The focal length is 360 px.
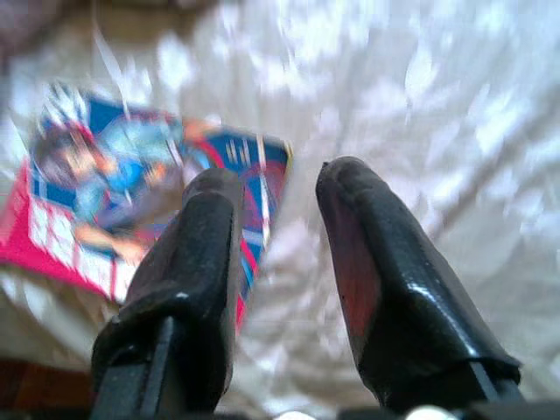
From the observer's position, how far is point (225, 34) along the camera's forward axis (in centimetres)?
30.5

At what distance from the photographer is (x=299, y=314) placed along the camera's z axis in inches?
10.38

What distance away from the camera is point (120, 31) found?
31.2 cm

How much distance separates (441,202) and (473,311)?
21.7 cm

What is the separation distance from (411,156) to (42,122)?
0.31m

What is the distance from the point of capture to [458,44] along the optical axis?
283mm

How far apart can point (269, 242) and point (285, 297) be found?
0.04 m

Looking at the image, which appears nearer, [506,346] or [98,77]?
[506,346]

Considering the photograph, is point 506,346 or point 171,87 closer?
point 506,346

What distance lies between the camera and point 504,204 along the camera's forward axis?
0.847 ft

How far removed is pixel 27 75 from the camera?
0.31 metres

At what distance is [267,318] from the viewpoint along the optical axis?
26.5 centimetres

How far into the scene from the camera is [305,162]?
27.7cm

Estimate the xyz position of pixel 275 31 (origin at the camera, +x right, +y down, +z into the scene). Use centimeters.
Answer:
(-0.2, -15.1, 30.1)

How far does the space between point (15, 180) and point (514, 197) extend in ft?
1.31

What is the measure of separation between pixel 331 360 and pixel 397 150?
0.554ft

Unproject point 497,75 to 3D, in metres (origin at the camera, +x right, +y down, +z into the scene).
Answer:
(0.175, -0.104, 0.274)

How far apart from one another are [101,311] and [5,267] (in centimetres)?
8.6

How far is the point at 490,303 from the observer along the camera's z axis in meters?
0.25

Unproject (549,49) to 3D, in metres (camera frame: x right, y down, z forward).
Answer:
(0.216, -0.124, 0.273)
